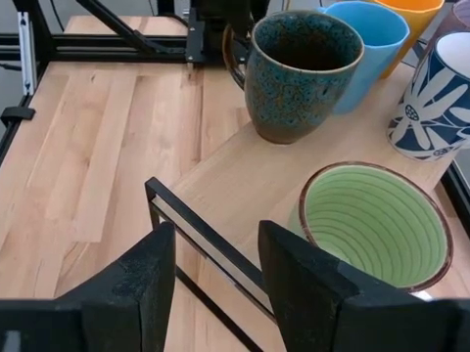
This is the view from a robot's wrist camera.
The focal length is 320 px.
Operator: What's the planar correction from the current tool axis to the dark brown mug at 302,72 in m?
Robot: 0.082 metres right / 0.045 metres up
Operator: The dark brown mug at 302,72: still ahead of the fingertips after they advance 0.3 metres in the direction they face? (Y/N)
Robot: N
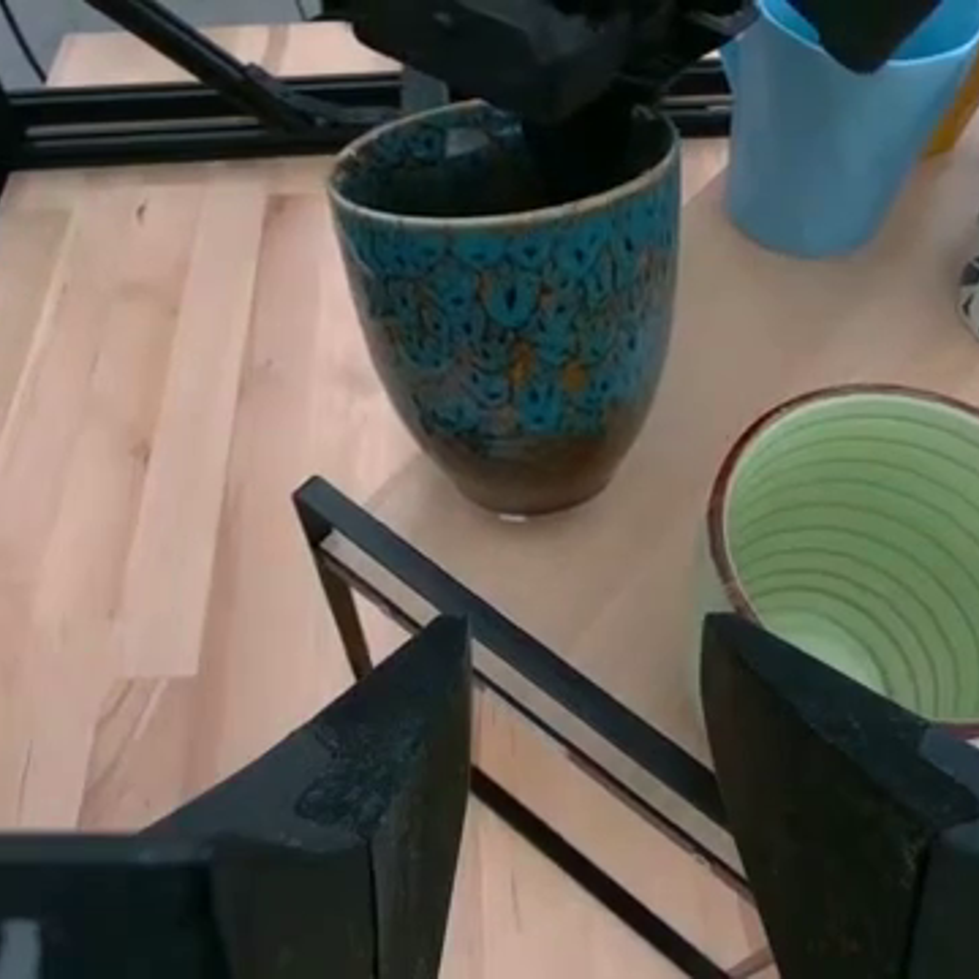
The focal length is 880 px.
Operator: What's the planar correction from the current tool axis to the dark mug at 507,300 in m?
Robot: 0.012 metres left / 0.025 metres up
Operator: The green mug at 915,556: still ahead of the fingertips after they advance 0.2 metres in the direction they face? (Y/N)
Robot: N
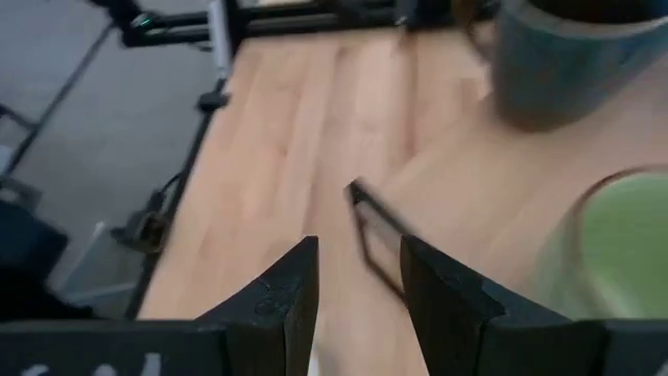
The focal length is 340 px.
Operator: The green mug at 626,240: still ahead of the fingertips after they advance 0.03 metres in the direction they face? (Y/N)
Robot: Y
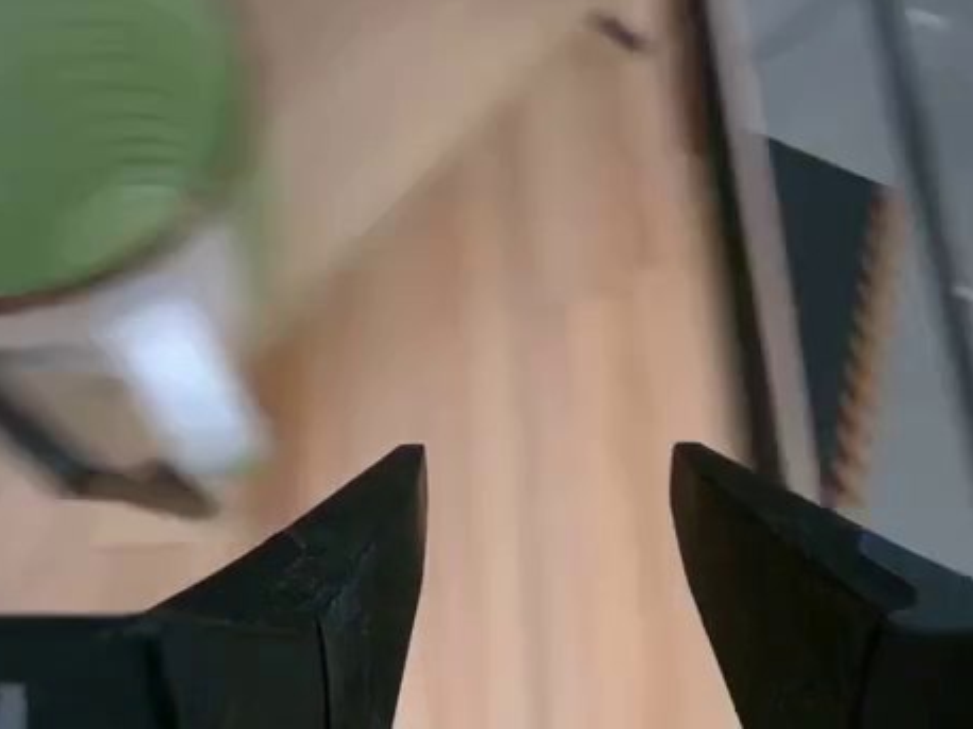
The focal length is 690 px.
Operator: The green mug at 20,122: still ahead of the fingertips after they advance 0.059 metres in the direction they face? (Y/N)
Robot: Y
